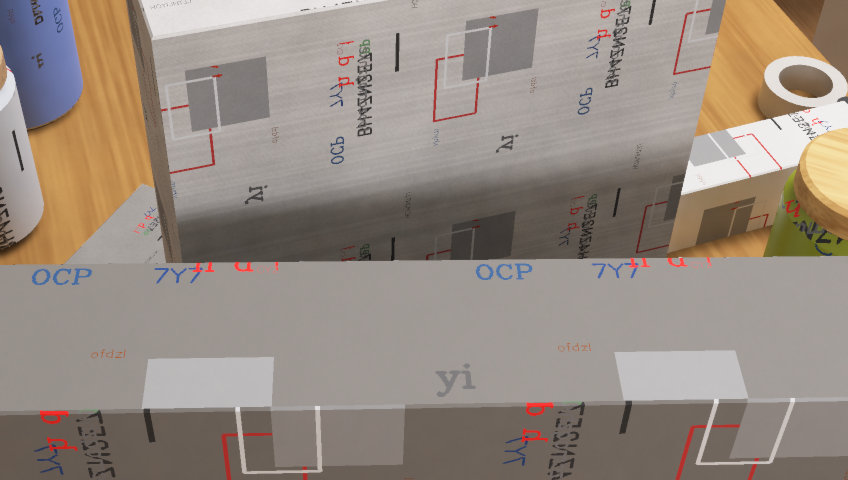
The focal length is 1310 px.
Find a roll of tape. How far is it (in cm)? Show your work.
Pixel: (801, 79)
Endpoints: (759, 92), (839, 73)
Apparent size = √((839 - 759)² + (92 - 73)²) = 82 px
True size ≈ 5.0 cm
Distance from the camera = focal length · true size / apparent size = 1310 · 5.0 / 82 = 79.9 cm
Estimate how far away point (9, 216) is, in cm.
66.6
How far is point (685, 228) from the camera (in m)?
0.688
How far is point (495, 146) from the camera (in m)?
0.451
